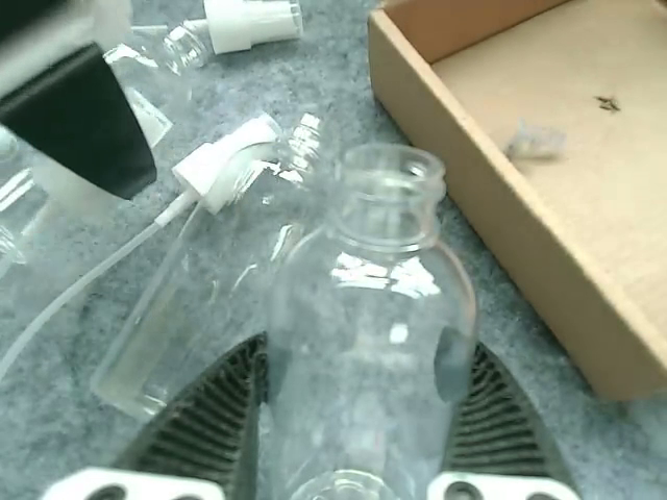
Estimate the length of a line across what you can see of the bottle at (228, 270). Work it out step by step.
Physical size ≈ 13.3 cm
Opposite edges: (139, 418), (319, 121)
Size in pixels = sqrt((319 - 139)^2 + (418 - 121)^2) = 347 px
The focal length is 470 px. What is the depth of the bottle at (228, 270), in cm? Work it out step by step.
Distance from the camera = focal length * physical size / size in pixels = 470 * 13.3 / 347 = 18.0 cm
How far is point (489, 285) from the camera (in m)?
0.170
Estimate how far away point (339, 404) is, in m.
0.105
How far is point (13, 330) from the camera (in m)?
0.170
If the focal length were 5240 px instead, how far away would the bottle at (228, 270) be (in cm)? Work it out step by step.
Distance from the camera = focal length * physical size / size in pixels = 5240 * 13.3 / 347 = 200.8 cm
